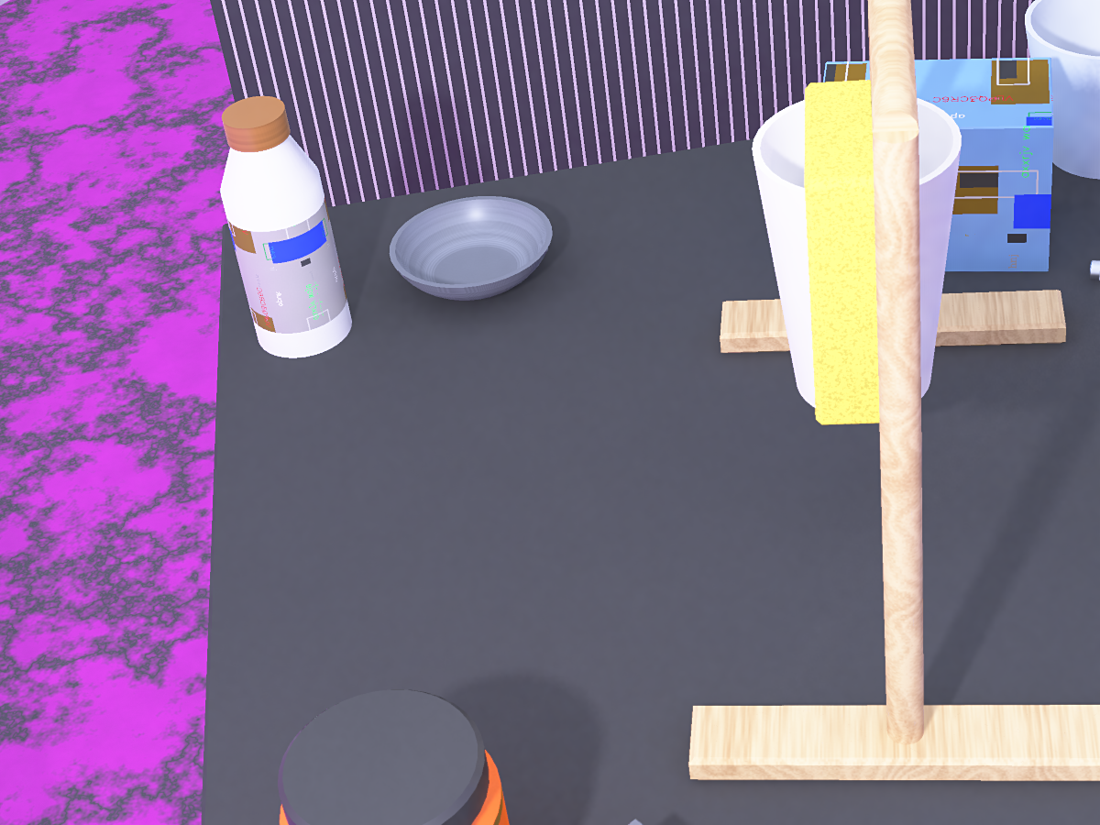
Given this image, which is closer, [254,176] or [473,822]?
[473,822]

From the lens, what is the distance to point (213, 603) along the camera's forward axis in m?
0.87

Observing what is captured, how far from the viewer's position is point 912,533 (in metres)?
0.69

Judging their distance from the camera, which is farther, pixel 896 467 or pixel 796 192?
pixel 796 192

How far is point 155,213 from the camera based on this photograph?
2.83 meters

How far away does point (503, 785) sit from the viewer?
0.77 metres

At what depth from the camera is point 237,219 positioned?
3.167 ft

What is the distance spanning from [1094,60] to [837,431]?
242 mm

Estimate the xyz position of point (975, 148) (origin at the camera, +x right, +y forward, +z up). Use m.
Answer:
(0.200, 0.954, 0.124)

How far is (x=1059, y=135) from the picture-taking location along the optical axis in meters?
1.04

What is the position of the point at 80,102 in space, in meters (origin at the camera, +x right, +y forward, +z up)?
(-0.722, 3.114, 0.477)

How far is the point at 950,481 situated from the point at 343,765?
336mm

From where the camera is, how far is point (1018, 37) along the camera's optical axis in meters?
1.40

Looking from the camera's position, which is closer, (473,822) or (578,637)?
(473,822)

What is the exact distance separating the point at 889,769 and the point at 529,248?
0.39 meters

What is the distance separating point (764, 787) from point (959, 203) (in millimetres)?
345

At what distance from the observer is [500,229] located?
3.485ft
